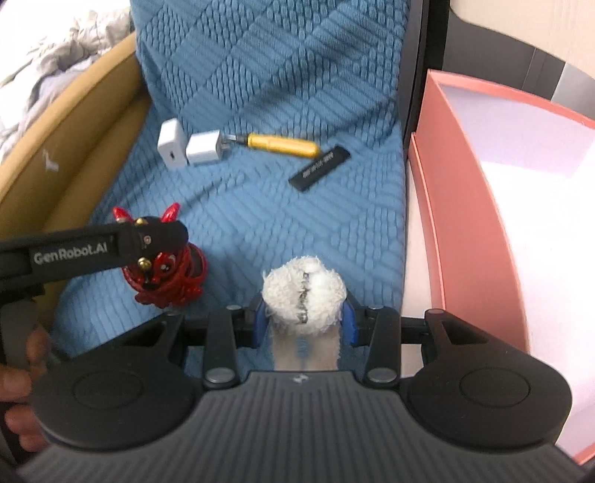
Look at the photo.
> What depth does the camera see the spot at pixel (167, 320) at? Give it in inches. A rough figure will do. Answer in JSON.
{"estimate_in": 3}
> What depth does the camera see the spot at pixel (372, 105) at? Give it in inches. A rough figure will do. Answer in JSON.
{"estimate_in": 11}
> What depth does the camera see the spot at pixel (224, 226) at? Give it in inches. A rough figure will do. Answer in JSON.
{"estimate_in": 11}
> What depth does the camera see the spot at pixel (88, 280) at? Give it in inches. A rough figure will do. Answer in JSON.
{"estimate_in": 10}
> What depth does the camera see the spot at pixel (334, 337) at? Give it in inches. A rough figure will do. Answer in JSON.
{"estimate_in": 5}
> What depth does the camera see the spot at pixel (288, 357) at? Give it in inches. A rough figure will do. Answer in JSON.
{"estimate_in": 5}
